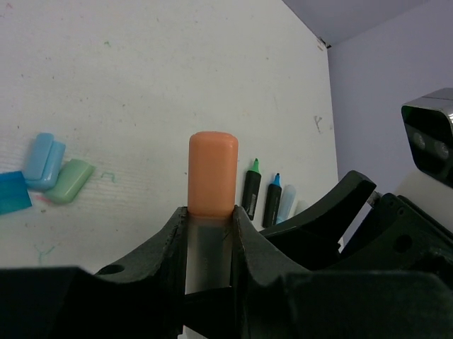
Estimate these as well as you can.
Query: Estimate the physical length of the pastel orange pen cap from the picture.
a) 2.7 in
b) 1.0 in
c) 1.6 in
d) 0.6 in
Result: c) 1.6 in
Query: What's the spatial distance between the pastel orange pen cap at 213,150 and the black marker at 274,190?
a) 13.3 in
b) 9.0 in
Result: a) 13.3 in
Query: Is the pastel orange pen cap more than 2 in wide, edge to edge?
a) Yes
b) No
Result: b) No
